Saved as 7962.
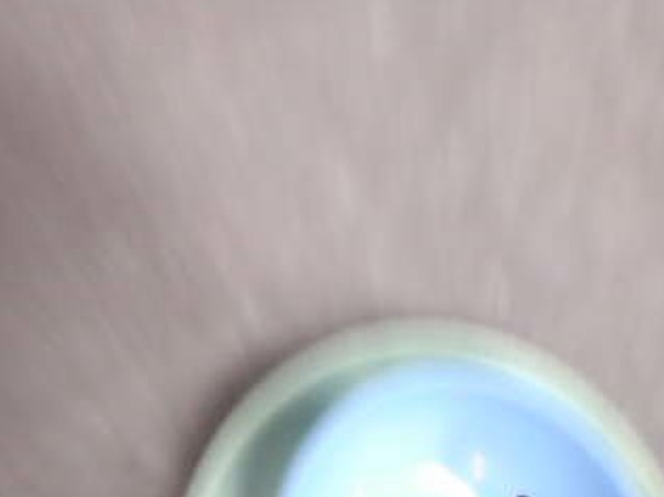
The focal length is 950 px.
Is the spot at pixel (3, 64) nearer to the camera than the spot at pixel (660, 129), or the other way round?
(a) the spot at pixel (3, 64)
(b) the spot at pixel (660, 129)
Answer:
(a) the spot at pixel (3, 64)
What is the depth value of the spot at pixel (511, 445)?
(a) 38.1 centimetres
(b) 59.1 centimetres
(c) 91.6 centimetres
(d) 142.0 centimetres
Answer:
(a) 38.1 centimetres
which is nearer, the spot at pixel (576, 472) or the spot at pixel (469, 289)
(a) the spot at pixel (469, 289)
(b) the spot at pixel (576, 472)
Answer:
(b) the spot at pixel (576, 472)
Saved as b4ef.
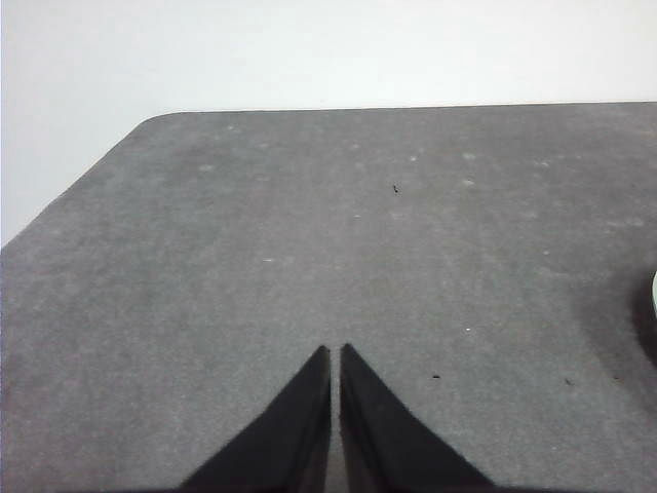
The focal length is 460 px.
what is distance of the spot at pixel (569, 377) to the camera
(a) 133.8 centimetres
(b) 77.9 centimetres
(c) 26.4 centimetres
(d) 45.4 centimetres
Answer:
(c) 26.4 centimetres
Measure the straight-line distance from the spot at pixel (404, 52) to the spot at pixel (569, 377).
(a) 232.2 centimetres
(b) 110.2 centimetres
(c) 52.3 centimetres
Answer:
(c) 52.3 centimetres
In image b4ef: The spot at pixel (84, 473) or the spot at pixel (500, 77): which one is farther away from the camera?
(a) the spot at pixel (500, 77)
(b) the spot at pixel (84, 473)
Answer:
(a) the spot at pixel (500, 77)
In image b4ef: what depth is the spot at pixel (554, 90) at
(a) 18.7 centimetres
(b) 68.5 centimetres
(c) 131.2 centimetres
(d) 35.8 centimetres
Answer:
(b) 68.5 centimetres
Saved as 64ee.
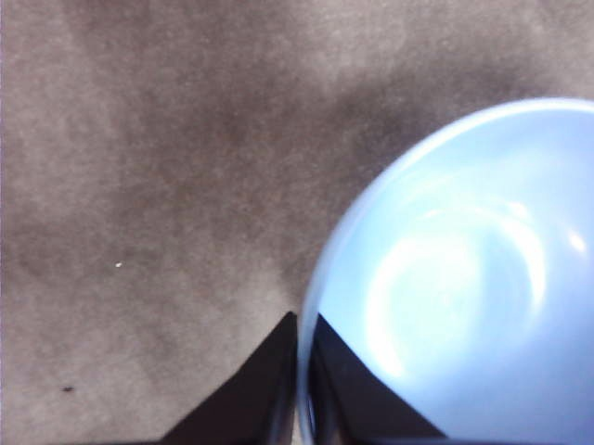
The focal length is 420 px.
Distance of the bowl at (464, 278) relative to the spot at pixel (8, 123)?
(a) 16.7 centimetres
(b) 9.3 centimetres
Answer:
(a) 16.7 centimetres
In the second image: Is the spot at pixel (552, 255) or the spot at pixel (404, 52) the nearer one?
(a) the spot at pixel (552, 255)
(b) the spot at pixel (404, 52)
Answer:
(a) the spot at pixel (552, 255)
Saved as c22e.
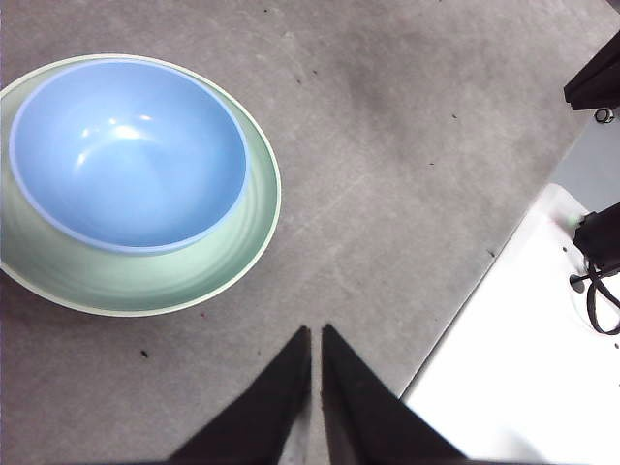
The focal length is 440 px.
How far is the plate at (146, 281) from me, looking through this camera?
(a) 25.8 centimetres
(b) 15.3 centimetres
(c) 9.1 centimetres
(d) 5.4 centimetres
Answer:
(a) 25.8 centimetres
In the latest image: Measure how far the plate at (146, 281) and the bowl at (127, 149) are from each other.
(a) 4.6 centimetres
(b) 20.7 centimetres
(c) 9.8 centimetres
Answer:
(c) 9.8 centimetres
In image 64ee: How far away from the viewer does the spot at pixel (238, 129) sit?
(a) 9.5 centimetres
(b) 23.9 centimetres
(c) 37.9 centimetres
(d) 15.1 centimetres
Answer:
(d) 15.1 centimetres
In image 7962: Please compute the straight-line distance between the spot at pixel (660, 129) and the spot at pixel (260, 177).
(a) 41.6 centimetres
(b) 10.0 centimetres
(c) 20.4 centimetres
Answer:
(c) 20.4 centimetres
